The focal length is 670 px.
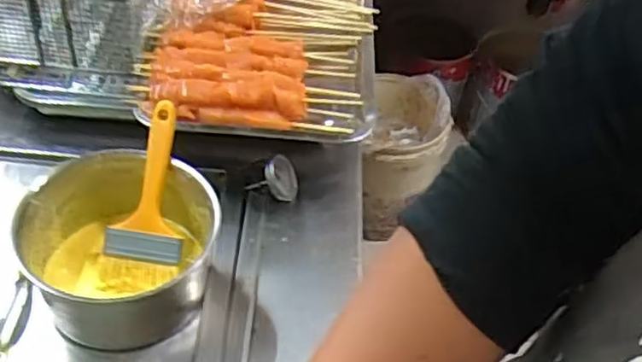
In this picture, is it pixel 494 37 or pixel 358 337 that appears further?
pixel 494 37

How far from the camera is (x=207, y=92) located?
0.763m

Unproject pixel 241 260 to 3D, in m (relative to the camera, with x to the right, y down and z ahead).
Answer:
(-0.093, 0.093, 0.782)

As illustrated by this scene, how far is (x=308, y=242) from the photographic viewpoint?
796 millimetres

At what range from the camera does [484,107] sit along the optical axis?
2307mm

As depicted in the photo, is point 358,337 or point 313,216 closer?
point 358,337

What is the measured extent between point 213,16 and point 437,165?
1.144 m

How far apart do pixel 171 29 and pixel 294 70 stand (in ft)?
0.524

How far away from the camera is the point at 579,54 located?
316 mm

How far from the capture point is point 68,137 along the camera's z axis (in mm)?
894

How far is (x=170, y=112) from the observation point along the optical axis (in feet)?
2.282

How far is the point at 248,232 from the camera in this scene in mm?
779

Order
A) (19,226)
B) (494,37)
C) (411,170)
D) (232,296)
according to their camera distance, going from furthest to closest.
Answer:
(494,37) → (411,170) → (232,296) → (19,226)

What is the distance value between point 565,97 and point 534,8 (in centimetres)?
192.9

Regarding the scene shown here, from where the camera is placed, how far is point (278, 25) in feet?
2.971

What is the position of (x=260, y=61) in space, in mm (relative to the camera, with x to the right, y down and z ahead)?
(-74, -147, 822)

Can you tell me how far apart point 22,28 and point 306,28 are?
358 millimetres

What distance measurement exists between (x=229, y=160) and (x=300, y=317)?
0.712ft

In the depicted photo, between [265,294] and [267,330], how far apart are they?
0.140 ft

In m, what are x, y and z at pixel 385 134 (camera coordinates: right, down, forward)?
(0.198, -0.143, 2.056)

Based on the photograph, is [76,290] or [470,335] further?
[76,290]

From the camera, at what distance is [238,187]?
0.799 m

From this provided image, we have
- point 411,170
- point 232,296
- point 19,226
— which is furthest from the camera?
point 411,170
